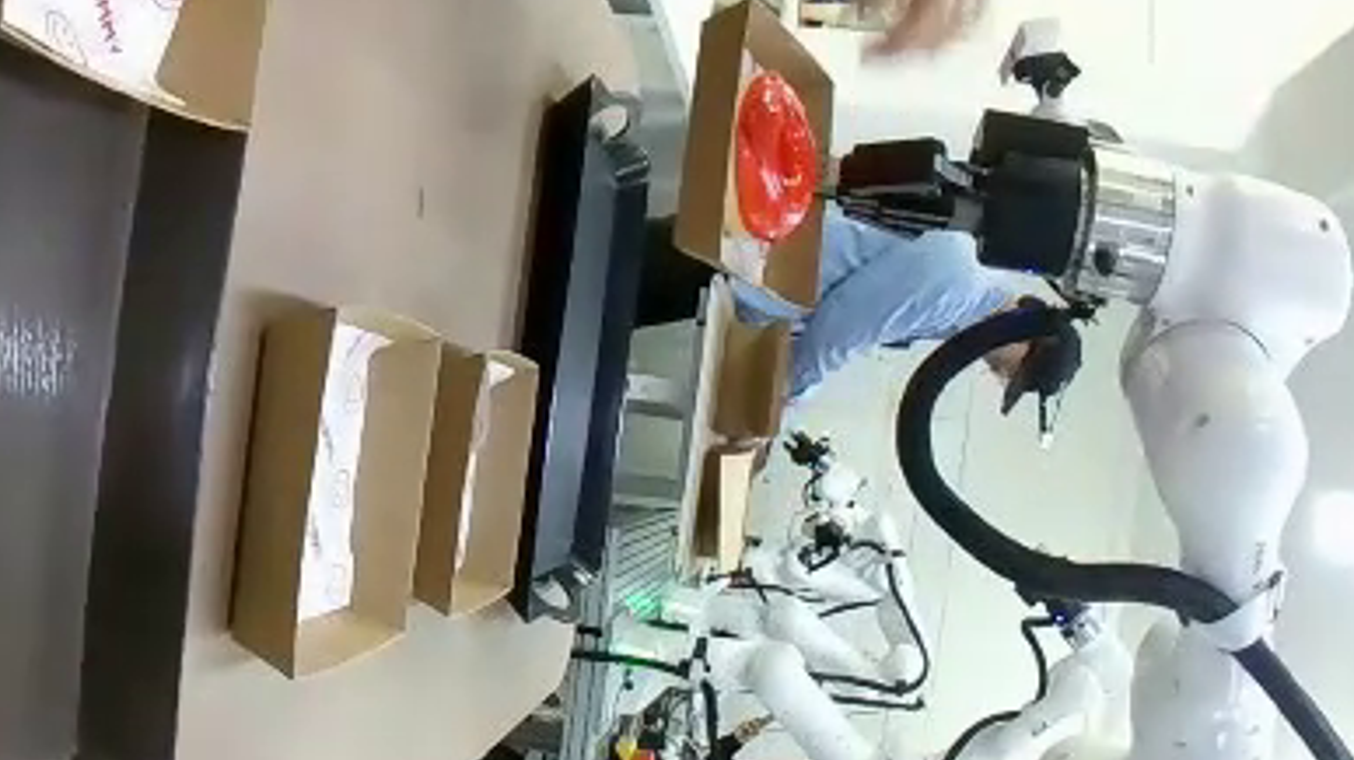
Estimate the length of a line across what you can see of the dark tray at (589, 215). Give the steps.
Real size ≈ 40.4 cm
Opposite edges: (548, 613), (601, 90)
Size in the image = √((601 - 548)² + (613 - 90)²) = 526 px
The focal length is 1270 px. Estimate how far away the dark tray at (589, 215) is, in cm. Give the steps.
Distance = focal length × real size / size in the image = 1270 × 40.4 / 526 = 97.5 cm
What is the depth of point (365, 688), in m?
0.664
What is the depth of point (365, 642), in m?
0.579
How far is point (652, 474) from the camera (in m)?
2.853
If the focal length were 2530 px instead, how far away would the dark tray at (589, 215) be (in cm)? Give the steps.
Distance = focal length × real size / size in the image = 2530 × 40.4 / 526 = 194.3 cm
